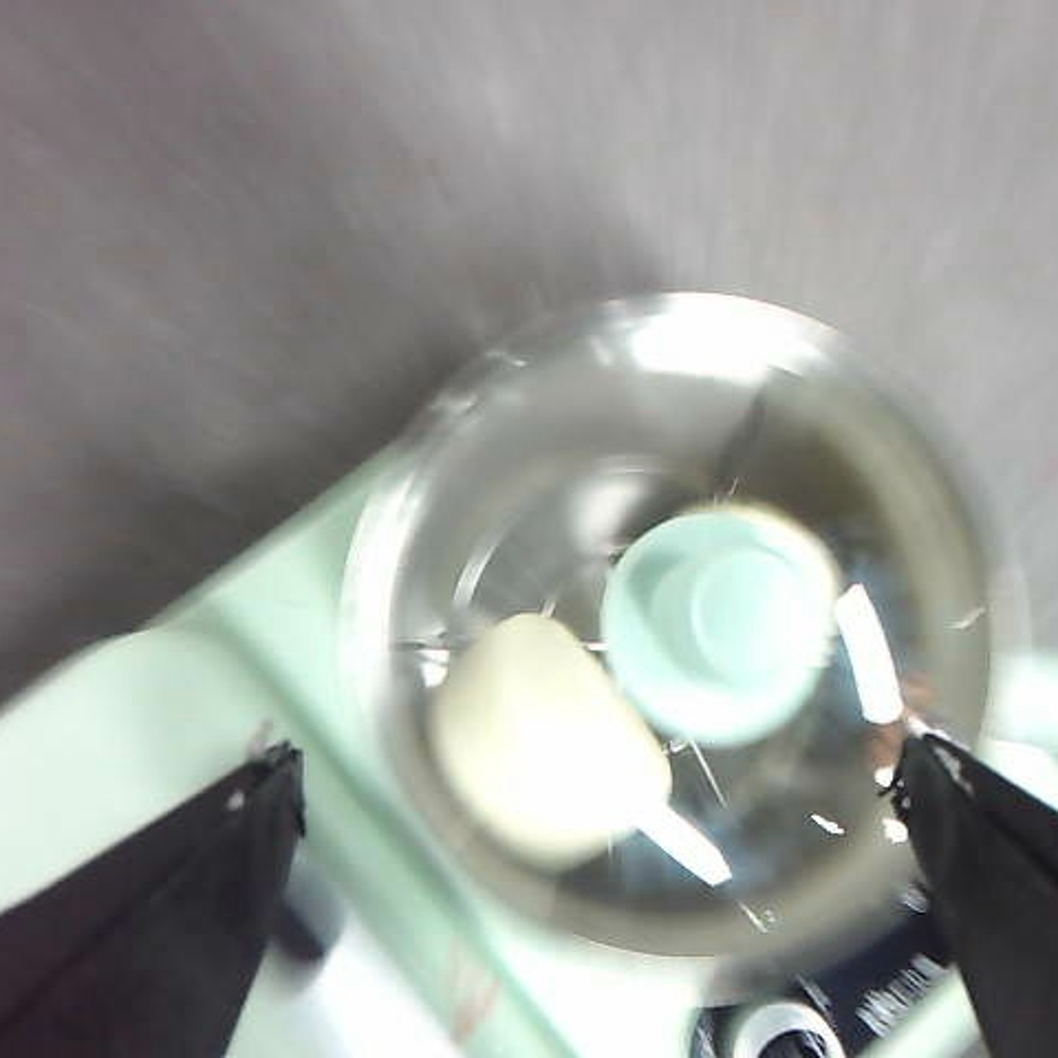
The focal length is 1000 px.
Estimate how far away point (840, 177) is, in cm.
41.2
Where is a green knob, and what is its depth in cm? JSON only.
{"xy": [724, 624], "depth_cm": 18.7}
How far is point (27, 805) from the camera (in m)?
0.254
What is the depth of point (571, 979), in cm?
29.7
